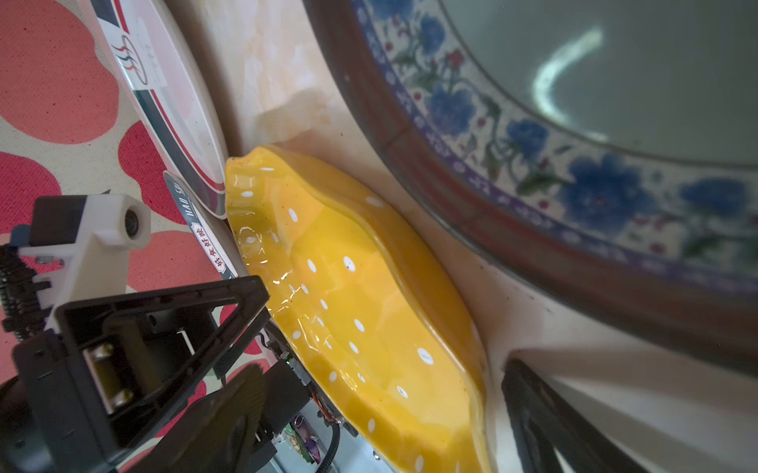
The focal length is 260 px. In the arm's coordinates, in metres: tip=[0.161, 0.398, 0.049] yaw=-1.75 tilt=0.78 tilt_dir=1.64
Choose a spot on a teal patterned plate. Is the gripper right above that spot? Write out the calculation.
Teal patterned plate: pixel (533, 184)
Where the gripper would land: (422, 328)
Gap right in the image ≈ 0.021 m
Gap up in the image ≈ 0.070 m
Image right, in the arm's axes = (cos(yaw), sin(yaw)) = (cos(-1.75), sin(-1.75)) = (-0.178, -0.984)
Image up, in the arm's axes = (-sin(yaw), cos(yaw)) = (0.984, -0.178)
Move = gap right × image right + gap up × image up = 0.021 × (-0.178, -0.984) + 0.070 × (0.984, -0.178) = (0.065, -0.033) m
New position = tip + move = (0.161, 0.398) + (0.065, -0.033) = (0.226, 0.365) m
Distance to move = √(0.065² + (-0.033)²) = 0.073 m
Lined up (within 0.02 m)? 0.073 ≥ 0.02, so no
